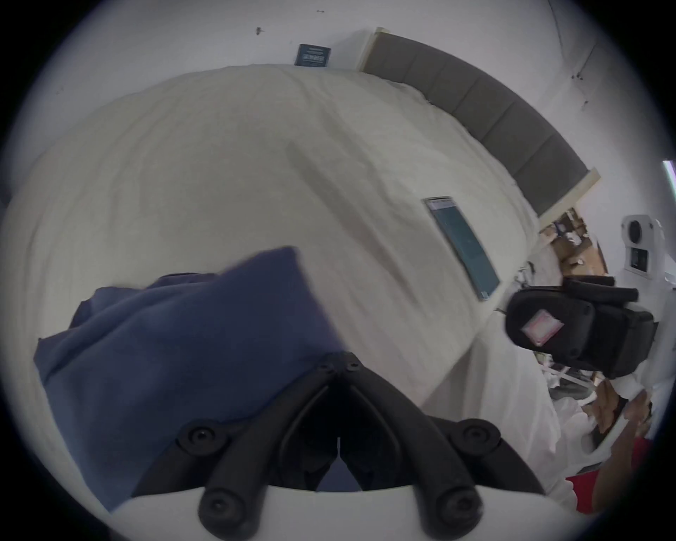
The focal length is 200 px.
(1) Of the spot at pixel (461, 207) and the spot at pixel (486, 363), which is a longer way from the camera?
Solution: the spot at pixel (461, 207)
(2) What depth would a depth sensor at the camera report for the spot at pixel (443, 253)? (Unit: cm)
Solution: roughly 22.5 cm
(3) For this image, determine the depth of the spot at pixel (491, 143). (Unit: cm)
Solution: roughly 45.5 cm
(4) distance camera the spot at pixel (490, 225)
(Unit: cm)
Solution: roughly 31.0 cm
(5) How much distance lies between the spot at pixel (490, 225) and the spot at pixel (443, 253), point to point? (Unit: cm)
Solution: roughly 19.7 cm
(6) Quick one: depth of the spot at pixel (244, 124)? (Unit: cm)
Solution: roughly 21.9 cm
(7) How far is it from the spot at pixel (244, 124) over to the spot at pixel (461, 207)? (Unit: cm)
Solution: roughly 37.0 cm
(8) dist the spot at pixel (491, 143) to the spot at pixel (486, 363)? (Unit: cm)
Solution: roughly 69.1 cm
